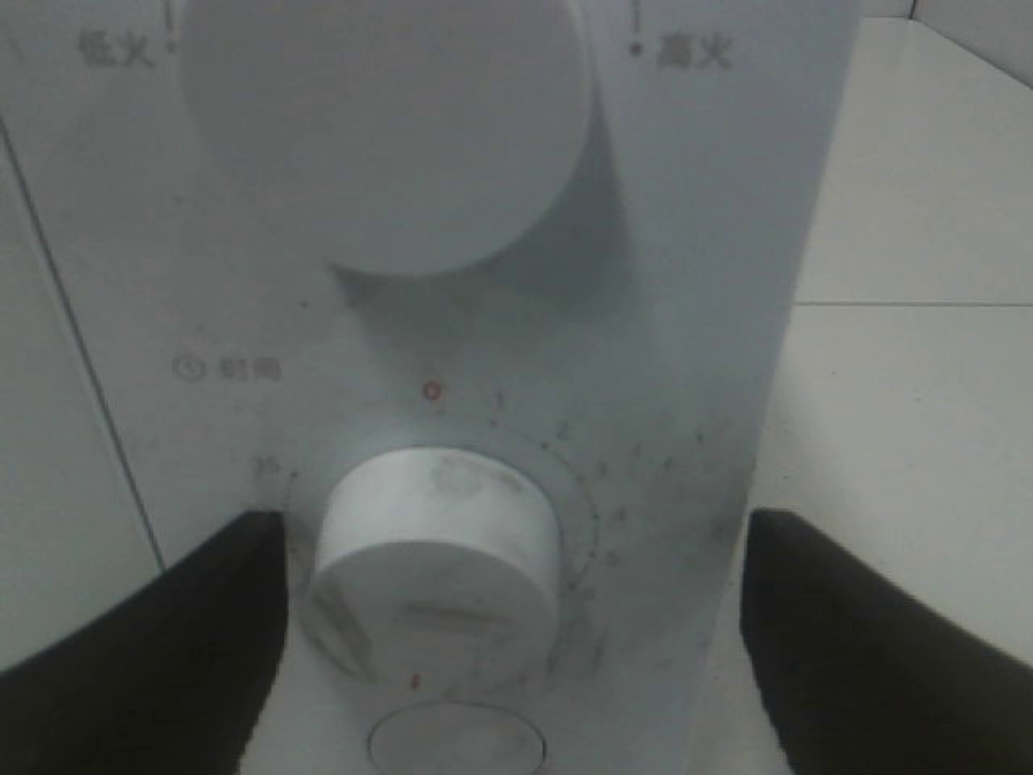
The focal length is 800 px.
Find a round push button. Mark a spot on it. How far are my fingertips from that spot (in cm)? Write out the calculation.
Where the fingertips would meet: pixel (517, 564), depth ≈ 12.0 cm
Round push button: pixel (460, 748), depth ≈ 16.4 cm
Forward = object depth − fingertip depth = 16.4 − 12.0 = 4.4 cm
Right of the fingertips ≈ -1.1 cm
Down from the fingertips ≈ 4.8 cm
Distance = √(forward² + right² + down²) = √(4.4² + (-1.1)² + 4.8²) = 6.6 cm
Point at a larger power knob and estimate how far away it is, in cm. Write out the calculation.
Pixel: (389, 131)
Edges: (205, 138), (583, 138)
Apparent size = 583 − 205 = 378 px
Physical size ≈ 3.6 cm
Depth = focal length × physical size ÷ apparent size = 800 × 3.6 ÷ 378 = 7.6 cm
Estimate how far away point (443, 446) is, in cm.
11.8
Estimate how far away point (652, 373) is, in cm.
11.1
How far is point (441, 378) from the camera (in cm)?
11.2
